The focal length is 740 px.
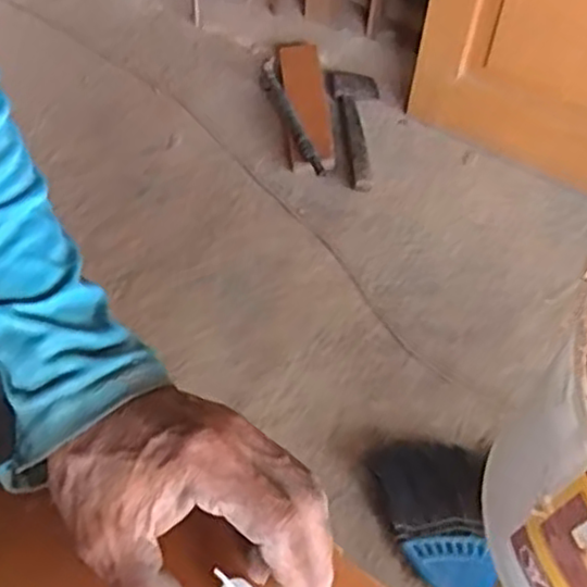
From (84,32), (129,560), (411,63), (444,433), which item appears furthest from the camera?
(84,32)

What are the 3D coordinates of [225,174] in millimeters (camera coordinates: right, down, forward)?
(-147, -261, 1595)

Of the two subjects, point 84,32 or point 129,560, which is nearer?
point 129,560

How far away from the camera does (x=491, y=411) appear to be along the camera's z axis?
4.268 feet

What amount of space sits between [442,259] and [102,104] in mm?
865

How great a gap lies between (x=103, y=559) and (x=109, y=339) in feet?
0.328

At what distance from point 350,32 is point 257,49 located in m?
0.233

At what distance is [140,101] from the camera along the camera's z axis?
168.5cm

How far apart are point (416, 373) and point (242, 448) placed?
104.7 cm

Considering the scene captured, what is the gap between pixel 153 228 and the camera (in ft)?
4.783

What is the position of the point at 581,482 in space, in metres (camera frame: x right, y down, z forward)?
(0.109, 0.070, 0.293)

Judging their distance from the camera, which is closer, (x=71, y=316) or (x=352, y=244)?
(x=71, y=316)

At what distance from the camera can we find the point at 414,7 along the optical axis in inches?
61.51

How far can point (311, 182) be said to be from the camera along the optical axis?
1.537 m

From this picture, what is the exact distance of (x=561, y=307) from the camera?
1.395 metres

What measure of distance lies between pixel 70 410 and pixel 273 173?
1232mm

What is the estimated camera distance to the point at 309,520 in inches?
13.97

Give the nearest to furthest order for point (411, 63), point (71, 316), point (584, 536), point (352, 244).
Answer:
point (584, 536)
point (71, 316)
point (352, 244)
point (411, 63)

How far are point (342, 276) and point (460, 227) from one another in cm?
29.5

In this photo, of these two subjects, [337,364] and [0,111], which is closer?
[0,111]

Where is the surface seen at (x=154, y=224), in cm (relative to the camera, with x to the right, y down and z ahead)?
(-27.2, -13.9, 146.2)

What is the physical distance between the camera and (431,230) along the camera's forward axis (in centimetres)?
144.7

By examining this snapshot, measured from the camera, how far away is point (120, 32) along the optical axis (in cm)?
182.4
